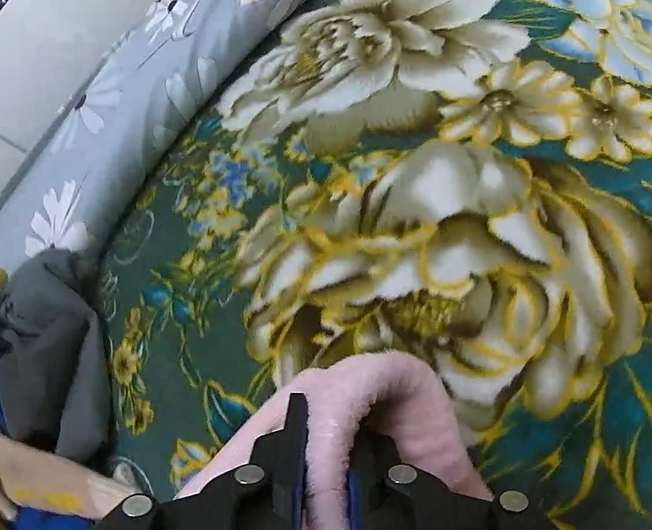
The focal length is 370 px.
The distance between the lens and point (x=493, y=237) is 6.9 inches.
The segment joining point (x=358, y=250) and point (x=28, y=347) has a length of 13.4 inches.
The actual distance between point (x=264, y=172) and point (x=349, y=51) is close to 5.8 inches.
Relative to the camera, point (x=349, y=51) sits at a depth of 11.7 inches.
